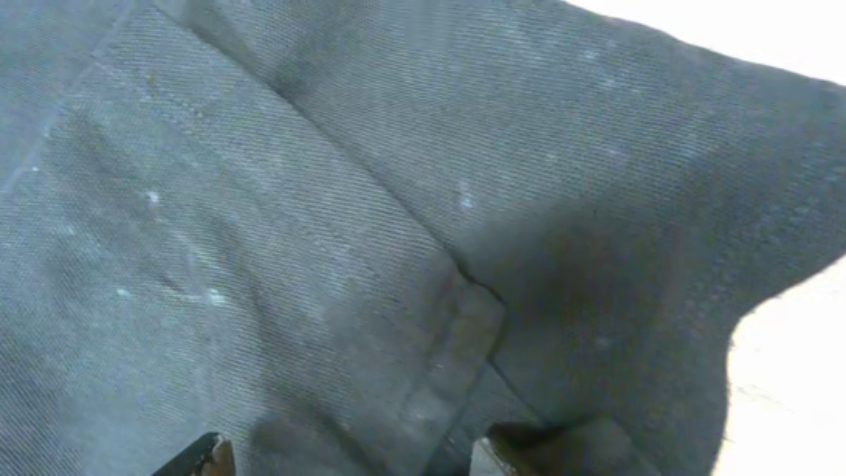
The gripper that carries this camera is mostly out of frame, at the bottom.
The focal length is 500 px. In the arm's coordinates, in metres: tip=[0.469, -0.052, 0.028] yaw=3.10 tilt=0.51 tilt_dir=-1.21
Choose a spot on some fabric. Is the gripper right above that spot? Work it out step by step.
Fabric: pixel (507, 216)
Where the gripper would land: (368, 434)
Gap right in the image ~ 0.031 m
Gap up in the image ~ 0.050 m
Image right, in the arm's axes = (cos(yaw), sin(yaw)) = (cos(3.10), sin(3.10)) = (-0.999, 0.042)
Image up, in the arm's axes = (-sin(yaw), cos(yaw)) = (-0.042, -0.999)
Move = gap right * image right + gap up * image up = 0.031 * (-0.999, 0.042) + 0.050 * (-0.042, -0.999) = (-0.033, -0.049) m
Goal = tip + move = (0.469, -0.052) + (-0.033, -0.049) = (0.436, -0.101) m
Length of the move = sqrt((-0.033)**2 + (-0.049)**2) = 0.059 m
Lined up (within 0.02 m)? 0.059 >= 0.02, so no
